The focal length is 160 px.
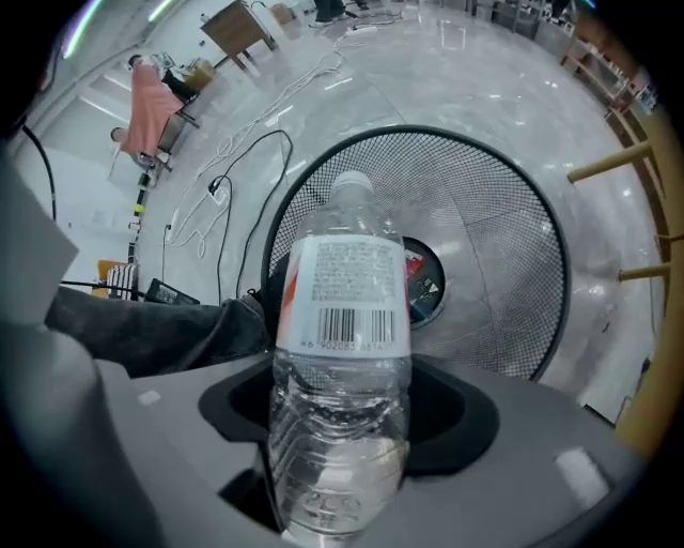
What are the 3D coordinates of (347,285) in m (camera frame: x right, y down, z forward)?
(0.003, 0.005, 0.073)

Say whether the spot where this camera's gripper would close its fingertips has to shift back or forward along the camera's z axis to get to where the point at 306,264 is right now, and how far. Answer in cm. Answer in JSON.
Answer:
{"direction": "back", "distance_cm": 2.8}

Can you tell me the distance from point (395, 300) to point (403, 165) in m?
0.420

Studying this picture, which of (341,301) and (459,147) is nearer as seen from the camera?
(341,301)

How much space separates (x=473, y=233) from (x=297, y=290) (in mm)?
399

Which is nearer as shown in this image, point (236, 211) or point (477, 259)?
point (477, 259)

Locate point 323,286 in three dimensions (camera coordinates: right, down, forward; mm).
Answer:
(-9, 5, 74)

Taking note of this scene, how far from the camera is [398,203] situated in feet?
1.162

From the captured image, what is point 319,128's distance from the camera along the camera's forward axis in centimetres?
43.4

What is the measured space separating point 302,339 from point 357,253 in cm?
4.8

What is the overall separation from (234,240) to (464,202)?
69.8cm

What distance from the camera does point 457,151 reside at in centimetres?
30.6

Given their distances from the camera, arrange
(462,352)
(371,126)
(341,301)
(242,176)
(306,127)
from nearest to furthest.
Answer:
(341,301) → (462,352) → (371,126) → (306,127) → (242,176)

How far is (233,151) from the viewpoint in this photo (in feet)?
1.875

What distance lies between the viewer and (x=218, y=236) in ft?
1.785

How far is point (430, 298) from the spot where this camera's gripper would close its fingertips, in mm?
298

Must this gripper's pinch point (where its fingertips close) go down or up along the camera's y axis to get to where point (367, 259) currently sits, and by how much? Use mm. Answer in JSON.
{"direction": "up", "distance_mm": 60}

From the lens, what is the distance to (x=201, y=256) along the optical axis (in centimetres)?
57.9

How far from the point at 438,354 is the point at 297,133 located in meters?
0.796

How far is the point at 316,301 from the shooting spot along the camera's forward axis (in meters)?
0.073

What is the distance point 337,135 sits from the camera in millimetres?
412

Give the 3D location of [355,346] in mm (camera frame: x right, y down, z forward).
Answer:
(6, 31, 66)

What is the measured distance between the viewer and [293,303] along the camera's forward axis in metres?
0.075

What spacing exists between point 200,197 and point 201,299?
1.701 ft

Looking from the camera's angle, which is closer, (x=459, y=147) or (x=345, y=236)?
(x=345, y=236)

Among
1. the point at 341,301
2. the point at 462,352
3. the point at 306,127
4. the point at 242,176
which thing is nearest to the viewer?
the point at 341,301

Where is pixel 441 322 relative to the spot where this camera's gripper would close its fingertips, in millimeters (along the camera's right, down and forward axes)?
(226, 52, 209)
